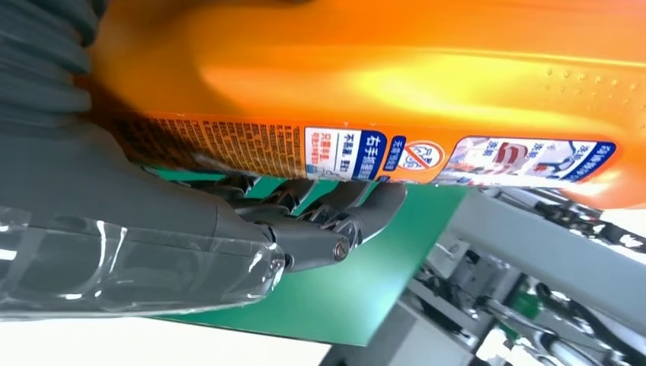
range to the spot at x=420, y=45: 7.7 centimetres
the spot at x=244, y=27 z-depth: 8.0 centimetres
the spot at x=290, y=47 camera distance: 7.9 centimetres
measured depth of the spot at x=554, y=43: 7.4 centimetres
